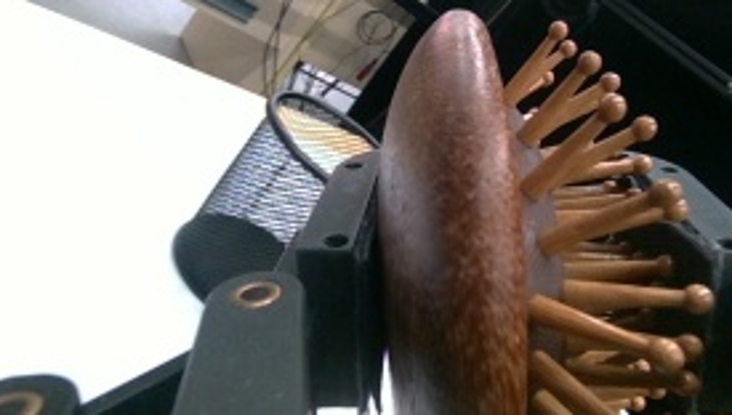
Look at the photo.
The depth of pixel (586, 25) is 141 centimetres.
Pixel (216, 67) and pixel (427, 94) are 197 centimetres apart.
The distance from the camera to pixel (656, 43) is 122 centimetres.
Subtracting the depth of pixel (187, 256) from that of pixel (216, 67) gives 163 centimetres.
